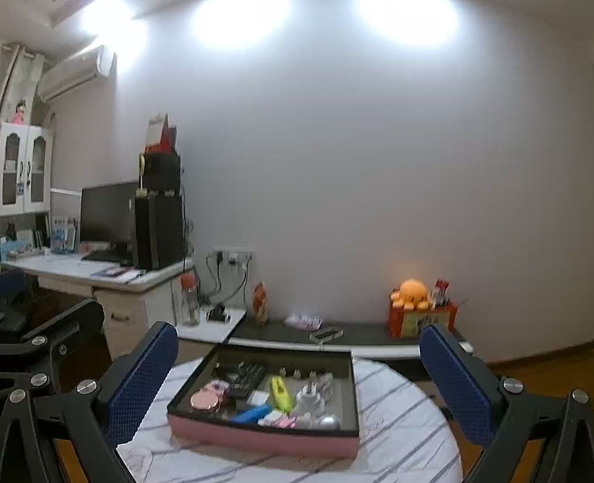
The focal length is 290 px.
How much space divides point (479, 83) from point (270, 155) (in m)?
1.296

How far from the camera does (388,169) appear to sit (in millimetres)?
1394

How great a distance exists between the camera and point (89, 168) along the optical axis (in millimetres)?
1612

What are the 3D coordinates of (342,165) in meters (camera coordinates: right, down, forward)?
(0.231, -0.383, 1.418)

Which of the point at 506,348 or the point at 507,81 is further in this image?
the point at 506,348

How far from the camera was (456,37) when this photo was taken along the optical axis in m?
1.220

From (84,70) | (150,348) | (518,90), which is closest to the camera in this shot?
(150,348)

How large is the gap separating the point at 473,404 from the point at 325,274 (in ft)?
4.746

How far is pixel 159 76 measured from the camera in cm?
146.6

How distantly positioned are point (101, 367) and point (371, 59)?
2481mm

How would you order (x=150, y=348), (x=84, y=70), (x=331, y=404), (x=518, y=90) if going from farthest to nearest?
(x=84, y=70) → (x=518, y=90) → (x=331, y=404) → (x=150, y=348)

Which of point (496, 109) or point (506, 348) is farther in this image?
point (506, 348)

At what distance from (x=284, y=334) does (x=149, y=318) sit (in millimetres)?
643

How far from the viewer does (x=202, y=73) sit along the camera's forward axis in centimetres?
143.3

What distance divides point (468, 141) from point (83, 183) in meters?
2.474

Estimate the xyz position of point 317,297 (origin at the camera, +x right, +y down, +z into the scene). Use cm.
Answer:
(11.1, 29.9, 152.2)

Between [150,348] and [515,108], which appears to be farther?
[515,108]

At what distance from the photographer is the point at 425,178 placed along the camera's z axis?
1375mm

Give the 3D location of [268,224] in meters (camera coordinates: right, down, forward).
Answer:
(-0.147, -0.088, 1.503)

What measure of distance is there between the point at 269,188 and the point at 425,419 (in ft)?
4.218

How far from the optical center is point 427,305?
1.251m

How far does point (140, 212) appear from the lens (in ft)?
4.013

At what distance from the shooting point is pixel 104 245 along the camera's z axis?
157.1 centimetres
